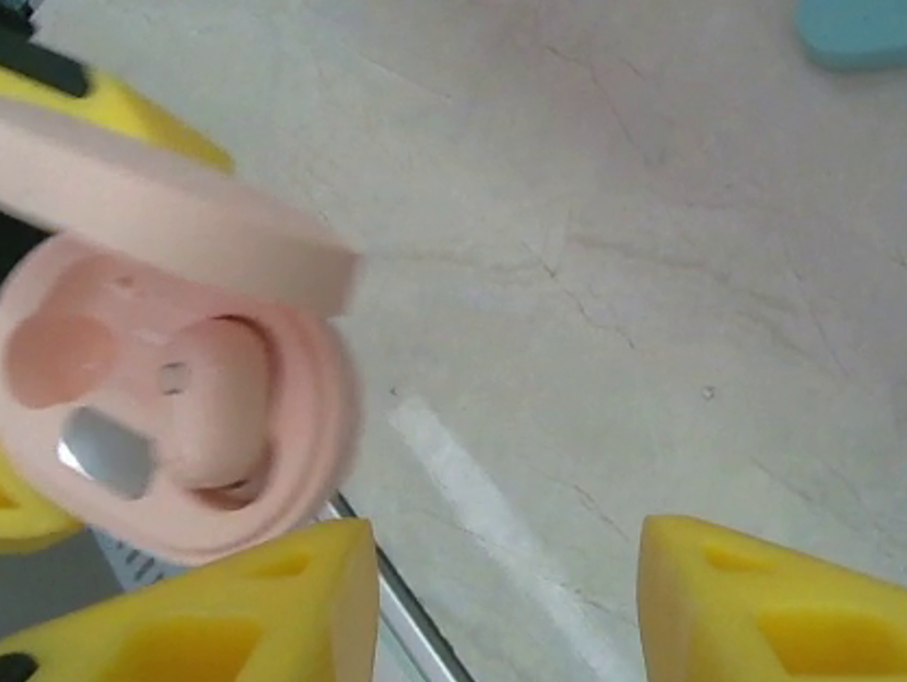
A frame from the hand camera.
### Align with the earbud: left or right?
Left

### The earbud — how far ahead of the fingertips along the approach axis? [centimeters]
Approximately 2.0cm

